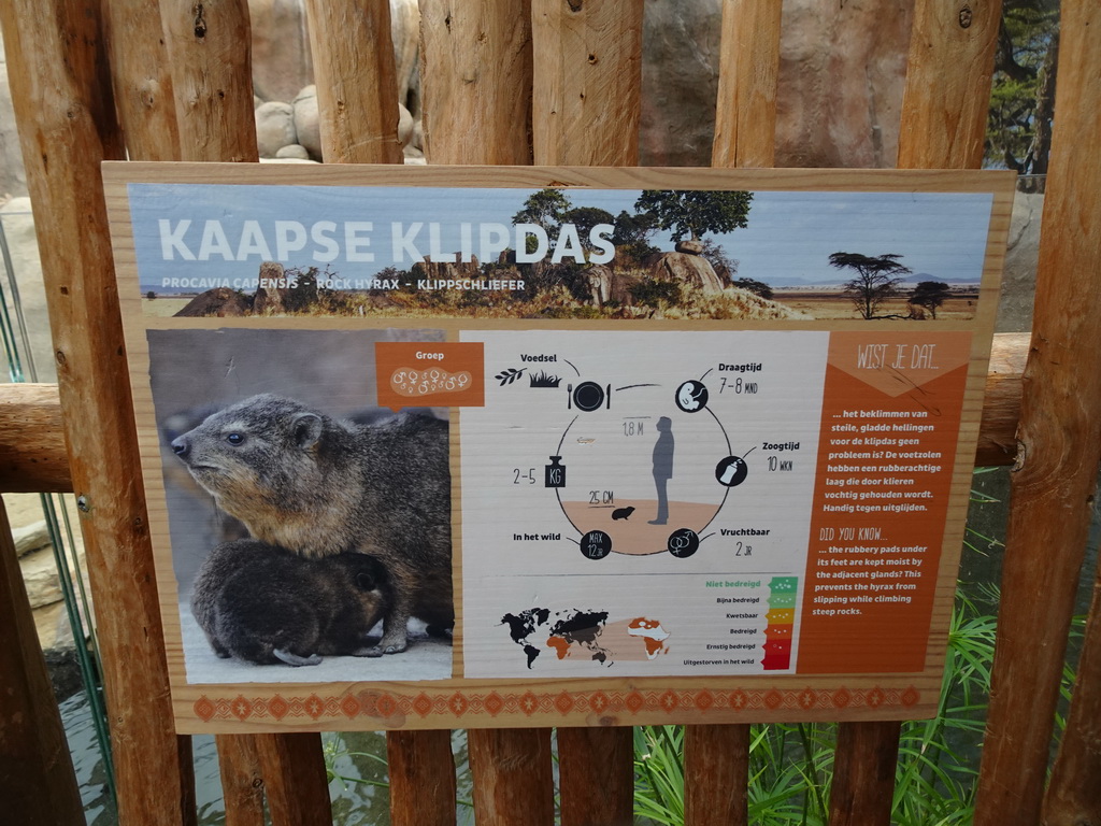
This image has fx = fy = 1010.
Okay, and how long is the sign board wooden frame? Best guess, 560 millimeters.
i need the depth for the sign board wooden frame Approximately 675 millimeters.
